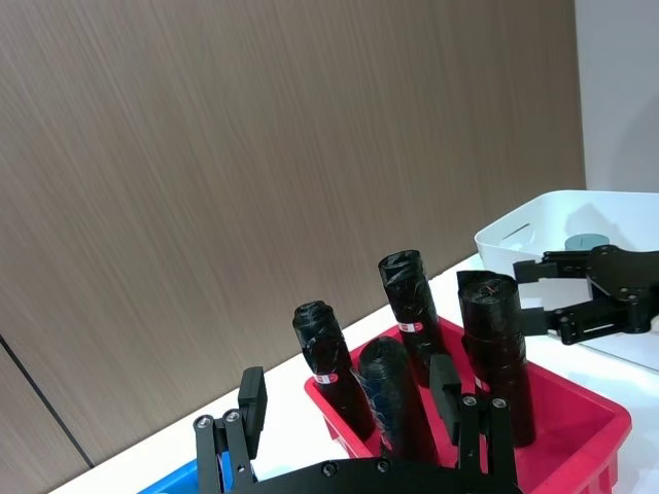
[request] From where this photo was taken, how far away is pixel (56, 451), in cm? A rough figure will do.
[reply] 50
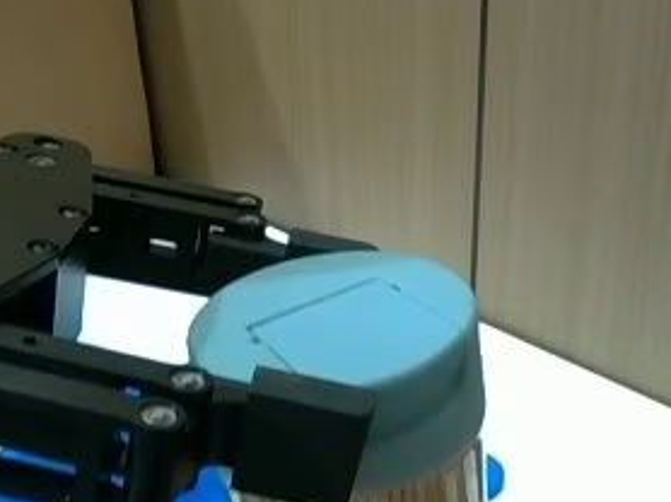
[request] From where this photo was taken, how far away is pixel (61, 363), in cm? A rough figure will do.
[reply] 13
